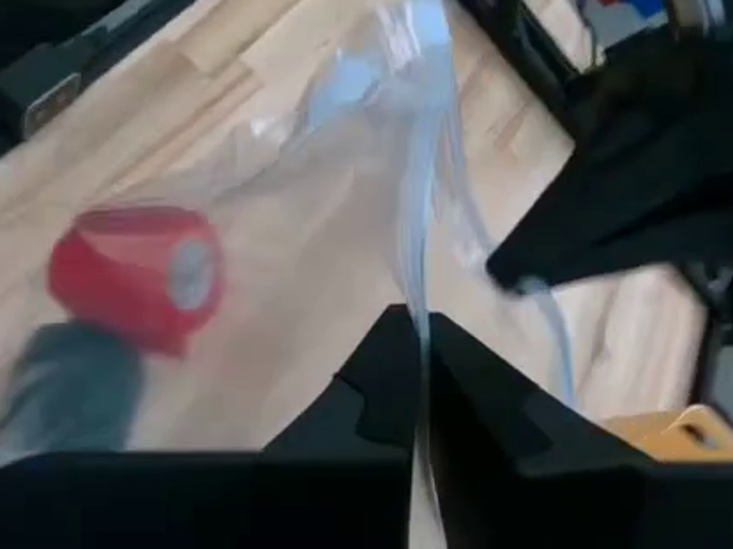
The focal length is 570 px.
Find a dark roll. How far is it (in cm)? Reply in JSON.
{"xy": [64, 387], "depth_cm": 34.9}
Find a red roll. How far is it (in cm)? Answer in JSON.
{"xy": [135, 274], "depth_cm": 38.7}
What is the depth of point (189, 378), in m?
0.393
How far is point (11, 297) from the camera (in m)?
0.344
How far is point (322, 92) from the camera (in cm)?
50.8
